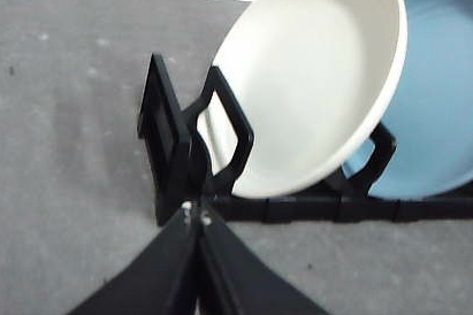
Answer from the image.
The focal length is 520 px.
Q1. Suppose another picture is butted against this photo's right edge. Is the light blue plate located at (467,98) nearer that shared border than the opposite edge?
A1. yes

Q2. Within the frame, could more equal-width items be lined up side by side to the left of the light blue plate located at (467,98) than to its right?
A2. yes

